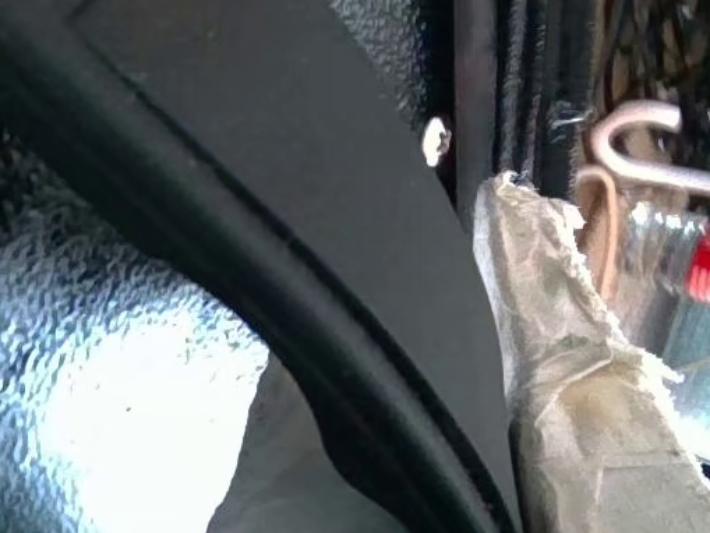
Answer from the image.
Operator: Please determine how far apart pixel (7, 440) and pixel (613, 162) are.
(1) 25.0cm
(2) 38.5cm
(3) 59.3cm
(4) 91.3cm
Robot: (3)
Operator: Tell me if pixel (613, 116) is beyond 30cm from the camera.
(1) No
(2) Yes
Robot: (2)
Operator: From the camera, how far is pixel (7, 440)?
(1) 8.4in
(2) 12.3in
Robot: (1)
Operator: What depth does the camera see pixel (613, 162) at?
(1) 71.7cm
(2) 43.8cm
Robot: (1)
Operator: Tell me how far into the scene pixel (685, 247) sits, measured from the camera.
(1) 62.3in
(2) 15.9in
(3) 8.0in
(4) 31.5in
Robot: (4)
